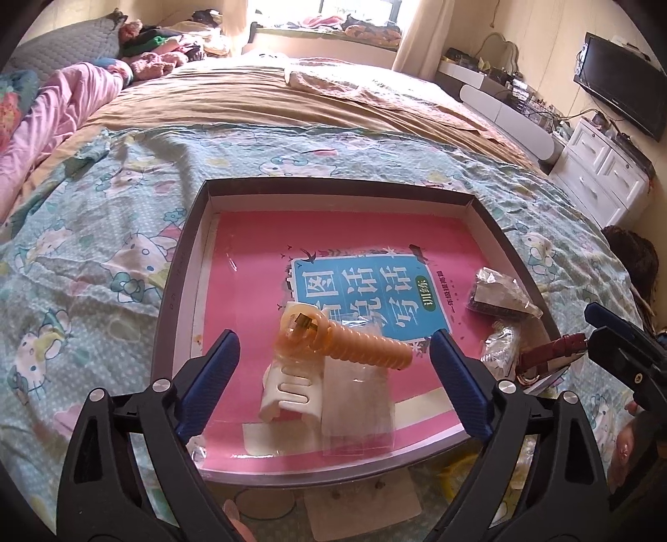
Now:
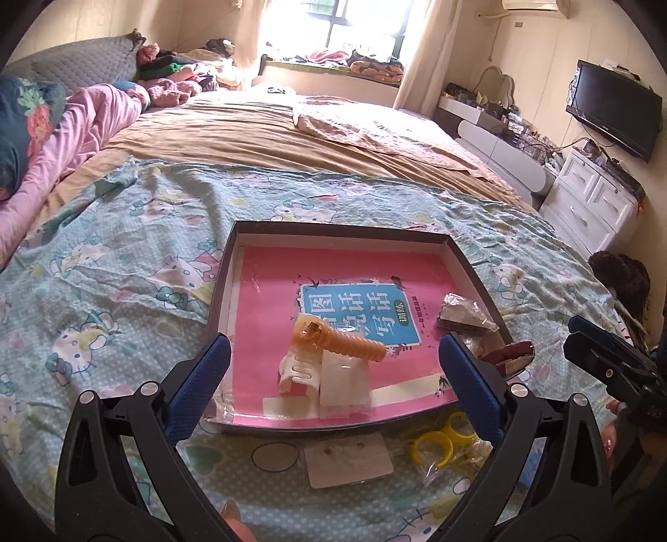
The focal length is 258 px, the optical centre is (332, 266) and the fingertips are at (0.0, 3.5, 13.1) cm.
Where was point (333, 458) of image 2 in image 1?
[342, 503]
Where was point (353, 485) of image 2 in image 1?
[370, 534]
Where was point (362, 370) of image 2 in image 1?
[381, 384]
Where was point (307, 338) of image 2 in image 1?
[296, 339]
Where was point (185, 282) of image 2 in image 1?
[142, 265]
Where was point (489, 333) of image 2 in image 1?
[530, 320]
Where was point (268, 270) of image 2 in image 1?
[249, 242]
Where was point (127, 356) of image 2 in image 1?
[79, 368]
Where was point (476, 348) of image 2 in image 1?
[517, 339]
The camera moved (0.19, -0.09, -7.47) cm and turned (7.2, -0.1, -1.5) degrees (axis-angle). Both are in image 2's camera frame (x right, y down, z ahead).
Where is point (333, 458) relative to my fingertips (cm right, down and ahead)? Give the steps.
In image 1: (342, 503)
Lens distortion: too large to triangulate
Estimated depth ≈ 15.5 cm
Right of the camera ≈ 0.0 cm
Down from the camera ≈ 14.6 cm
Offset = (right, down, depth) − fingertips = (0.0, 14.6, 15.5) − (0.0, 3.5, 13.1) = (0.0, 11.1, 2.4) cm
Would closing now pinch that exact spot? no
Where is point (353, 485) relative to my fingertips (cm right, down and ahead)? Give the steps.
In image 1: (370, 534)
Lens distortion: too large to triangulate
Estimated depth ≈ 14.2 cm
Right of the camera ≈ 1.6 cm
Down from the camera ≈ 16.7 cm
Offset = (right, down, depth) − fingertips = (1.6, 16.7, 14.2) − (0.0, 3.5, 13.1) = (1.6, 13.2, 1.1) cm
Would closing now pinch that exact spot? no
